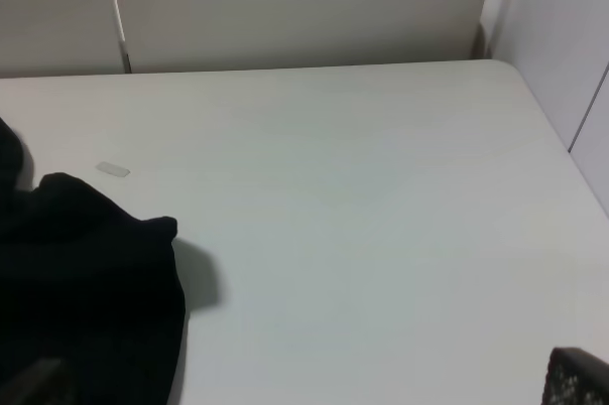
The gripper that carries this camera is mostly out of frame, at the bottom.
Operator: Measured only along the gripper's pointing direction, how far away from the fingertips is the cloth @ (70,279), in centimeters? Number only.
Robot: 30.7
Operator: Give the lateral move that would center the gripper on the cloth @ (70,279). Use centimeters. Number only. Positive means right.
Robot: -15.1
